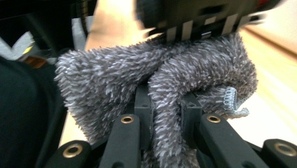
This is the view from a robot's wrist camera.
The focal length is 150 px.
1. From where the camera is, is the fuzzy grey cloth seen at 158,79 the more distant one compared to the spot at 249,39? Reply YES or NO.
NO
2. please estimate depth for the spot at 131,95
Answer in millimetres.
Around 88 millimeters
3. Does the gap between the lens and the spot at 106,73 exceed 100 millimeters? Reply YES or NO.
NO
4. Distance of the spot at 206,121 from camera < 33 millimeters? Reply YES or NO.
NO
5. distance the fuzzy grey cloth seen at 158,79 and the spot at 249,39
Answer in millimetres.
Around 226 millimeters
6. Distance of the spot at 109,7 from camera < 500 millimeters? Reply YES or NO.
YES
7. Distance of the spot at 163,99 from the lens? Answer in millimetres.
Around 78 millimeters
